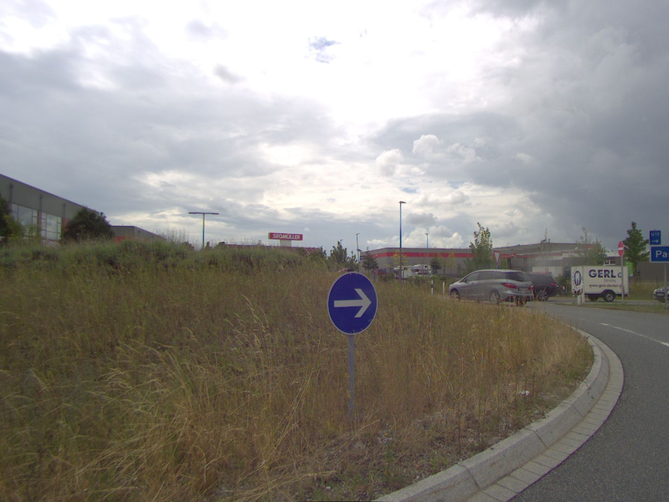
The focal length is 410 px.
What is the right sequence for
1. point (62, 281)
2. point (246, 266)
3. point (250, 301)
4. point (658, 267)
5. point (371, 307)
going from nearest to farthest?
point (371, 307) → point (250, 301) → point (62, 281) → point (246, 266) → point (658, 267)

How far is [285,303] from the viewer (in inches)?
288

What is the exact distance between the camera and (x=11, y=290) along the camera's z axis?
5.59 m

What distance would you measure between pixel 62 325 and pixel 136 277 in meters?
1.84

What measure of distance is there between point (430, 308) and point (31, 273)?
23.8ft

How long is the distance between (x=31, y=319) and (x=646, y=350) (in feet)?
31.4

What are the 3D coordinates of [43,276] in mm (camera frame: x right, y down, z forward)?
(-4652, 391, 6716)

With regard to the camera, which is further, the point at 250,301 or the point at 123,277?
the point at 123,277

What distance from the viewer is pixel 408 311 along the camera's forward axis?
8.61 m

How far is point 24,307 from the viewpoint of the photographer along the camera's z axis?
5.65m

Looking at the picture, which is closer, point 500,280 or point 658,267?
point 500,280

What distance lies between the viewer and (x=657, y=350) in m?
7.09

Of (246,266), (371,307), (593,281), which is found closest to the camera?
(371,307)

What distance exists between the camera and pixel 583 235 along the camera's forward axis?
140 feet

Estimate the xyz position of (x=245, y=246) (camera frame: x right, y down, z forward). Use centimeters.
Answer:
(-225, -11, 1046)

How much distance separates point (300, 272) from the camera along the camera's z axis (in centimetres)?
982

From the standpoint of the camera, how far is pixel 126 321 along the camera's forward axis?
5495 millimetres

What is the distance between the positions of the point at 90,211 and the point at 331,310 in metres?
60.4

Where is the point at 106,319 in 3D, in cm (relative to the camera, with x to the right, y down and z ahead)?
(-301, 87, 551)

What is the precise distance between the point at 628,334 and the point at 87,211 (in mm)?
60498

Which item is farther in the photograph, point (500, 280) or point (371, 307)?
point (500, 280)

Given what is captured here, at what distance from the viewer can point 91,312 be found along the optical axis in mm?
5384

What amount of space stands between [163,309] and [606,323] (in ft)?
35.5
